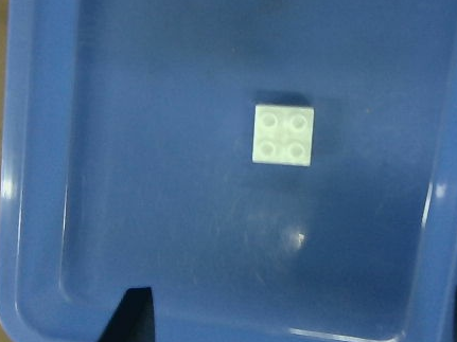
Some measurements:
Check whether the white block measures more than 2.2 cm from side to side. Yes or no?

yes

